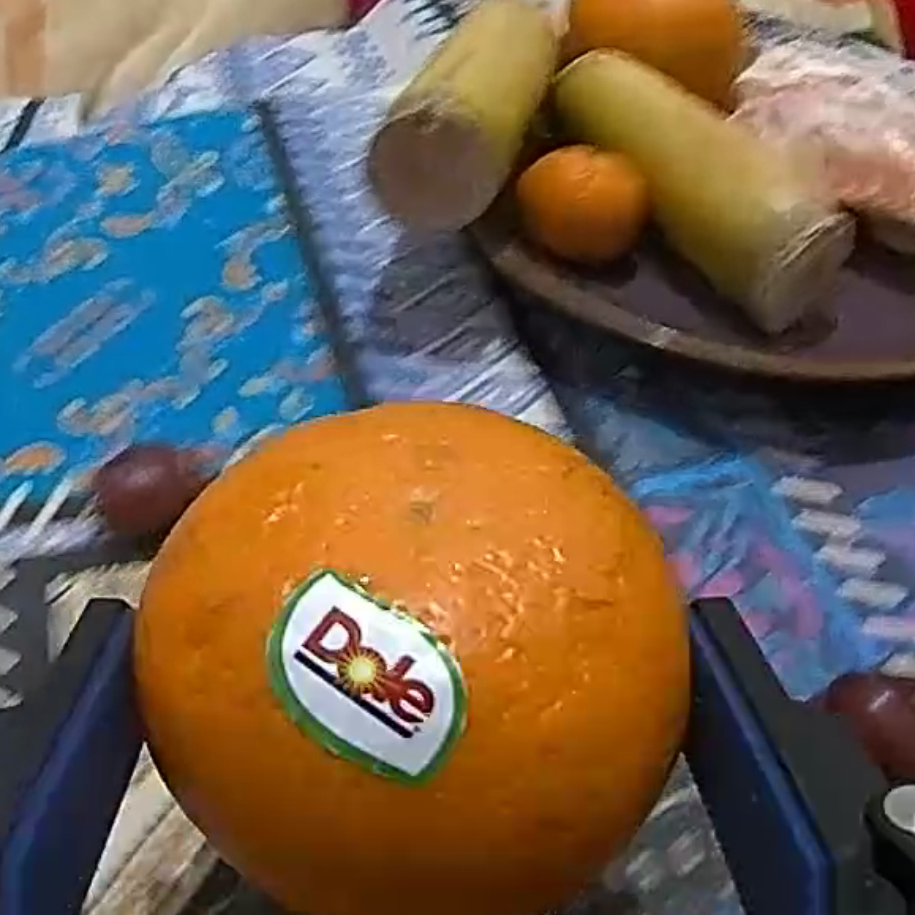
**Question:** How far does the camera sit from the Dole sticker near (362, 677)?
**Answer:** ~3.5 inches

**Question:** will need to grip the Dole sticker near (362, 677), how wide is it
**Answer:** ~0.8 inches

